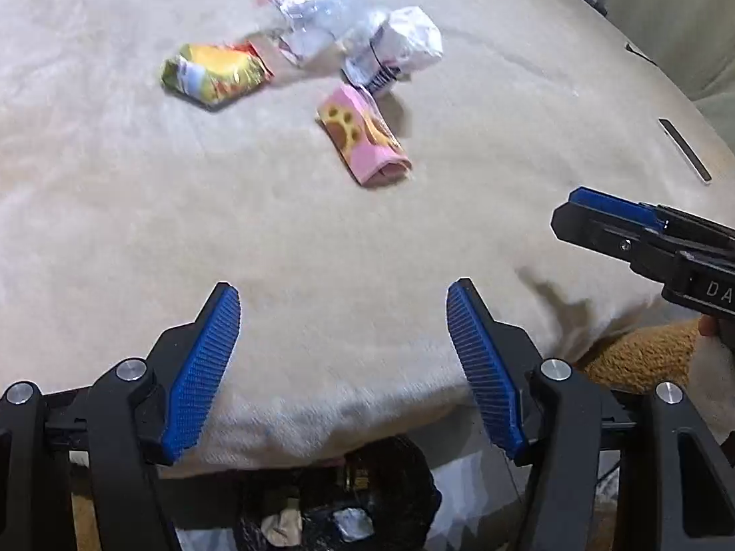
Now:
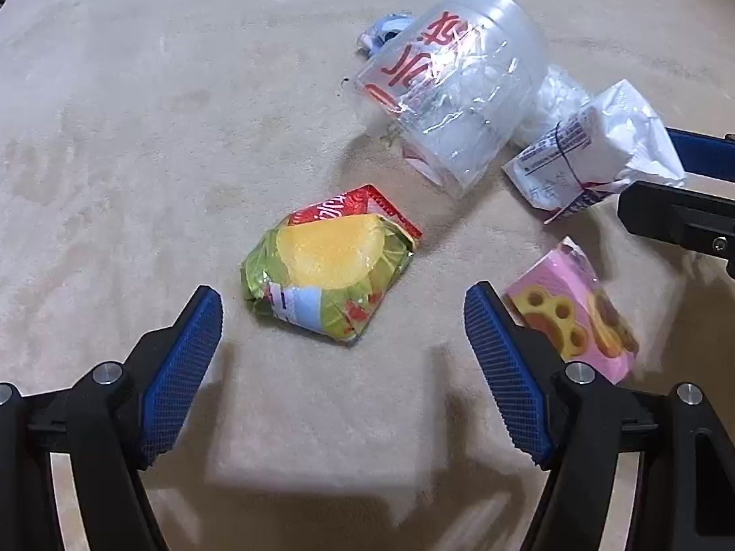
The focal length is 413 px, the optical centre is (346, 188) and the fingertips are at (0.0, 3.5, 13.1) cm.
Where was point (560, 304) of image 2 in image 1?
[346, 112]
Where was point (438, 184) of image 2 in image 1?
[294, 62]
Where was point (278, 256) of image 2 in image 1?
[189, 52]
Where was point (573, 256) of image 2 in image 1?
[363, 94]
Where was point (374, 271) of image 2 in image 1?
[238, 75]
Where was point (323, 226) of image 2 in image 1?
[216, 50]
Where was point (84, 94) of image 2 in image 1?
out of view
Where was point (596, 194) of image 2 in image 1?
[389, 69]
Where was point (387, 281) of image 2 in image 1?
[243, 85]
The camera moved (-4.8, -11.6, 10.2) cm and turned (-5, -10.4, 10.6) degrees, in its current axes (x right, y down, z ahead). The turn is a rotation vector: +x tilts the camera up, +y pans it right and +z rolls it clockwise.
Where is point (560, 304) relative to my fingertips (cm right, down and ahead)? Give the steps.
Match in image 1: (346, 112)
Lens distortion: too large to triangulate
Estimated depth ≈ 13.9 cm
Right of the camera ≈ 8.2 cm
Down from the camera ≈ 4.4 cm
From the fingertips = (right, down, depth) − fingertips = (8.2, 4.4, 13.9) − (0.0, 3.5, 13.1) = (8.2, 0.9, 0.8) cm
Would closing now pinch that exact spot? no
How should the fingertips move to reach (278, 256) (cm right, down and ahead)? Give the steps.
Match in image 1: (189, 52)
Lens distortion: too large to triangulate
Estimated depth ≈ 14.0 cm
Right of the camera = (x − centre x) × depth / focal length = (278 − 346) × 14.0 / 413 = -2.3 cm
Down from the camera = (y − centre y) × depth / focal length = (256 − 188) × 14.0 / 413 = 2.3 cm
From the fingertips = (right, down, depth) − fingertips = (-2.3, 2.3, 14.0) − (0.0, 3.5, 13.1) = (-2.3, -1.2, 0.9) cm
Would closing now pinch that exact spot? maybe
